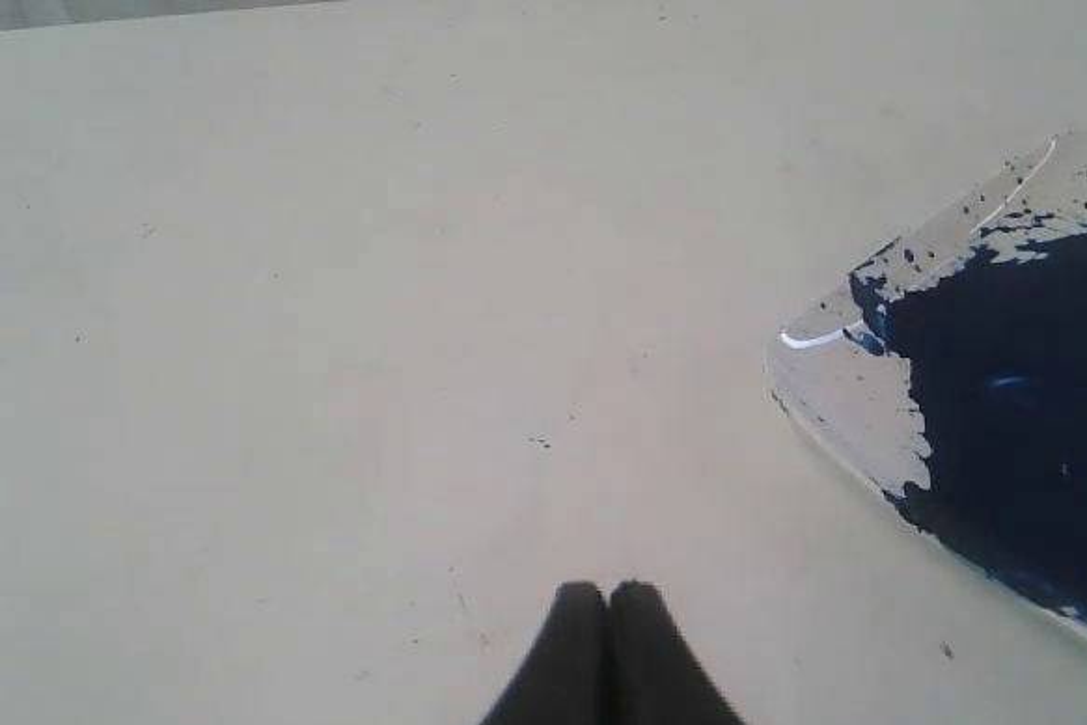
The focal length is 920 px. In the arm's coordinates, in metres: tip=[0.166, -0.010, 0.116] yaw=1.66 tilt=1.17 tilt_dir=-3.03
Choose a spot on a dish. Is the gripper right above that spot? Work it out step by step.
Dish: at (830, 383)
Going straight down, the gripper lands: below the image
Gap right in the image ≈ 0.072 m
Gap up in the image ≈ 0.165 m
Image right, in the arm's axes = (cos(yaw), sin(yaw)) = (cos(1.66), sin(1.66)) = (-0.089, 0.996)
Image up, in the arm's axes = (-sin(yaw), cos(yaw)) = (-0.996, -0.089)
Move = gap right × image right + gap up × image up = 0.072 × (-0.089, 0.996) + 0.165 × (-0.996, -0.089) = (-0.171, 0.057) m
New position = tip + move = (0.166, -0.010) + (-0.171, 0.057) = (-0.005, 0.047) m
Length of the move = √((-0.171)² + 0.057²) = 0.180 m
Lined up (within 0.02 m)? 0.180 ≥ 0.02, so no
